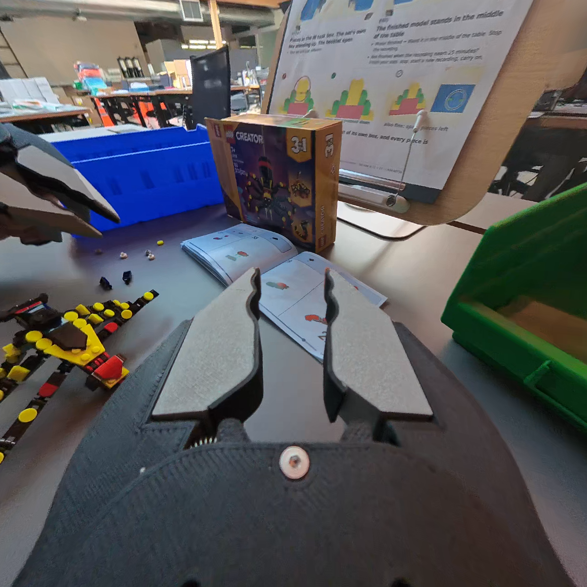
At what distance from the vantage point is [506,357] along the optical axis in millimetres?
163

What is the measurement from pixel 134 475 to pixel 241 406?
0.089ft

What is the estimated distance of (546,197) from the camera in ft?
5.249

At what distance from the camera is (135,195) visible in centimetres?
39.1

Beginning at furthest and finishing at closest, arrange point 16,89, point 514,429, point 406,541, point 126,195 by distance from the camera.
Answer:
point 16,89 > point 126,195 > point 514,429 > point 406,541

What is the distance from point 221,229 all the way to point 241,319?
332mm

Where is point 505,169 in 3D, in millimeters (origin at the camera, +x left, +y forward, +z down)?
(-1498, 1737, -872)

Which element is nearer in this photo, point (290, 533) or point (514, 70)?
point (290, 533)

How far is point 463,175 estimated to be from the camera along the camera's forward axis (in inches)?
9.63

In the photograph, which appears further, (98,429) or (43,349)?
(43,349)

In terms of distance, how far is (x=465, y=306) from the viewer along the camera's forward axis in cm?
17.6

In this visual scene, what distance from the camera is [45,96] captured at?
2.571 metres

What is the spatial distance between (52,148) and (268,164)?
0.214 metres

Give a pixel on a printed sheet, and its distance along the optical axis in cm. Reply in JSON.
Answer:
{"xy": [397, 82], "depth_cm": 27.0}

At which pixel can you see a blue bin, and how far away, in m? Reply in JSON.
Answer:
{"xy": [139, 171], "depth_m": 0.372}

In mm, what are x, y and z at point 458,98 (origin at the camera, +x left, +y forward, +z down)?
(-161, 240, -190)

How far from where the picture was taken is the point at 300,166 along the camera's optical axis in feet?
0.867

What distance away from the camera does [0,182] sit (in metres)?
0.210

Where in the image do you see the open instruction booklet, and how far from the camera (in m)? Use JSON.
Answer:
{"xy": [241, 251], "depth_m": 0.308}

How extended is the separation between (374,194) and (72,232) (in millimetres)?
306
